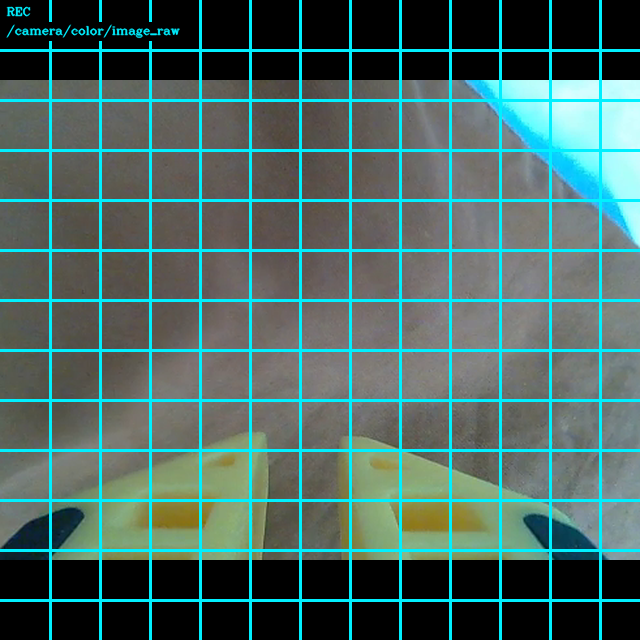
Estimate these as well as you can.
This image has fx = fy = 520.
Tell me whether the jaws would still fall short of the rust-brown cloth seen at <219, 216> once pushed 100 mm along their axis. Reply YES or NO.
NO
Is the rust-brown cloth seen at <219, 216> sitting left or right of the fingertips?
Left
